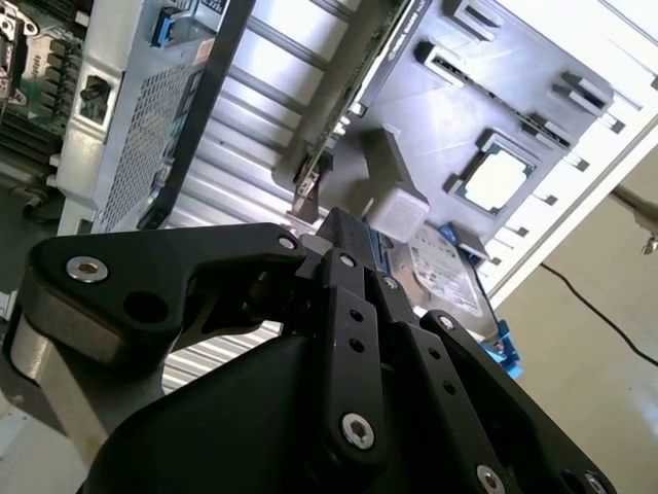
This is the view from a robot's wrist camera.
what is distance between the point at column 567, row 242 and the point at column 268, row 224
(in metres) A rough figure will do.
Around 1.56 metres.
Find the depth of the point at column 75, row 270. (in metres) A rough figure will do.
Estimated at 0.07 metres.
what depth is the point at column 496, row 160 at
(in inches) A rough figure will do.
13 inches.
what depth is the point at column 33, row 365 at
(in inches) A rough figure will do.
It's roughly 3 inches from the lens.
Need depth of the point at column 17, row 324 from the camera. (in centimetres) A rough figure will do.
The camera is 7 centimetres from the point at column 17, row 324.
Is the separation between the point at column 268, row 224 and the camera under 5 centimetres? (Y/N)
N
